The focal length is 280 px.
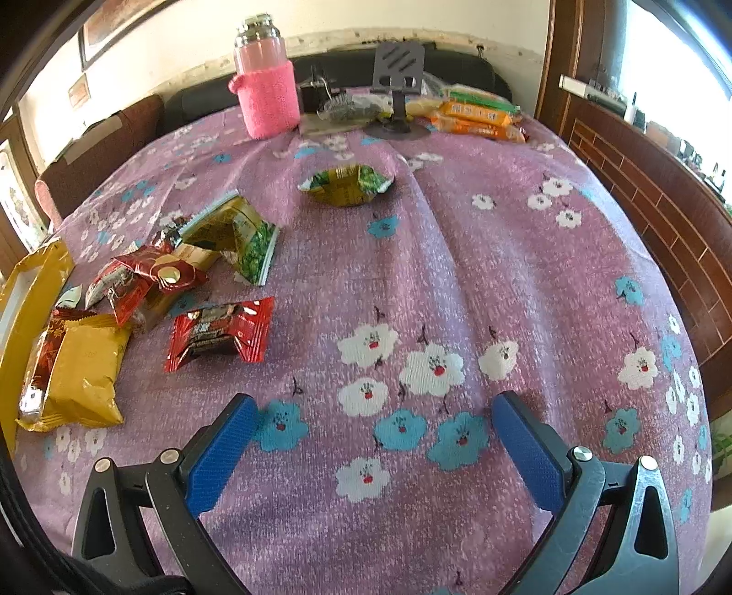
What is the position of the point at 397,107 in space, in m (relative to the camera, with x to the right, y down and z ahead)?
(0.029, -0.255, 0.278)

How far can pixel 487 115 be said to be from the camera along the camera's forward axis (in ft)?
0.807

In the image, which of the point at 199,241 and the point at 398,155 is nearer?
the point at 199,241

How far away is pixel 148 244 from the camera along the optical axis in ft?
0.597

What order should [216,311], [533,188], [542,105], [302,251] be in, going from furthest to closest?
[542,105] → [533,188] → [302,251] → [216,311]

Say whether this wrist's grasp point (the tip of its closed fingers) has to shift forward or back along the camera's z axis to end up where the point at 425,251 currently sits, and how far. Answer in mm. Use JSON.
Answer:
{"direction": "forward", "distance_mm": 24}

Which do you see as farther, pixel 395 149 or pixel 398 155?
pixel 395 149

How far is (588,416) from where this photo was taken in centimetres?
9.7

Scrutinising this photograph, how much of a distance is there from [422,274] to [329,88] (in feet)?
1.209

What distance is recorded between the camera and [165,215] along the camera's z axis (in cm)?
20.3

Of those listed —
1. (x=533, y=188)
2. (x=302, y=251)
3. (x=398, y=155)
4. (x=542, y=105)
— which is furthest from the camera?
(x=542, y=105)

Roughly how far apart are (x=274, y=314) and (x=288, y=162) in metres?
0.180

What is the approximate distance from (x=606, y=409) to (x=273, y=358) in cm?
16.4

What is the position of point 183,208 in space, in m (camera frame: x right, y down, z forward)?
(-0.178, -0.099, 0.206)

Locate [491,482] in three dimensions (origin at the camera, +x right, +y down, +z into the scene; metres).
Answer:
(0.045, 0.064, 0.087)

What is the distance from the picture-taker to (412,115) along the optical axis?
11.94 inches

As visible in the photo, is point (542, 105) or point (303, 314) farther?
point (542, 105)

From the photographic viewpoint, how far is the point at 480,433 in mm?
99

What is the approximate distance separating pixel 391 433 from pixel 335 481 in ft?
0.095

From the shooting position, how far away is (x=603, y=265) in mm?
131

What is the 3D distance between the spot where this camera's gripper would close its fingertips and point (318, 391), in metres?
0.029

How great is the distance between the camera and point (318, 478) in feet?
0.307

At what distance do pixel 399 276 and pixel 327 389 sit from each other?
69 millimetres

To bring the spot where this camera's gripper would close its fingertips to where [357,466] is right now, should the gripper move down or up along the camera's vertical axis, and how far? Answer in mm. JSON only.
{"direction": "down", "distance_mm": 21}

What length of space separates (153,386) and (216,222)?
0.096 metres

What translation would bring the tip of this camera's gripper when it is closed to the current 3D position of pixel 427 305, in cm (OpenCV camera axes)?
(2.5, -4.1, 0.3)

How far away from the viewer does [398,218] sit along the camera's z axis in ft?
0.571
